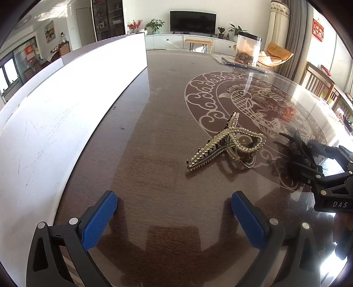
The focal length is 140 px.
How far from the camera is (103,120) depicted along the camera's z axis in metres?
0.183

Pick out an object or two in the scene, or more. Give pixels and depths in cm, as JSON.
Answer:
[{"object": "long white panel", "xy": [66, 105], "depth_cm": 10.6}, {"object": "gold hair clip", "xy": [228, 145], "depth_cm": 13.4}]

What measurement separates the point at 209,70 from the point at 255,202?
1.066 ft

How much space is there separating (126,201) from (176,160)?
66 millimetres

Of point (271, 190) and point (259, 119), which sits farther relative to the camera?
point (259, 119)

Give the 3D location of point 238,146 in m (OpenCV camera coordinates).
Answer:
(0.065, -0.007, 0.123)

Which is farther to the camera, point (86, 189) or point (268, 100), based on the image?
point (268, 100)

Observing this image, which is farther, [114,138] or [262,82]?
[262,82]

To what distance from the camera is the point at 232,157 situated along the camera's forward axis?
13.6 cm

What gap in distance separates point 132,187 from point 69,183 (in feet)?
0.270

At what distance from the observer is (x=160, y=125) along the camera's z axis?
0.567 feet

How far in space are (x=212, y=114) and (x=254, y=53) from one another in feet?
1.243

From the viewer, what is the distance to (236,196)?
102 millimetres

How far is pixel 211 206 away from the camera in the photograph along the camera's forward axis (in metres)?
0.113

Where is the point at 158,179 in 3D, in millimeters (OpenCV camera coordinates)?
(-14, 26, 130)

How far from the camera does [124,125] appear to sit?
17.6 cm

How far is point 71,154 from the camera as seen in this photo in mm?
127

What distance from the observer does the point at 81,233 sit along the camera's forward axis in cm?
5.5
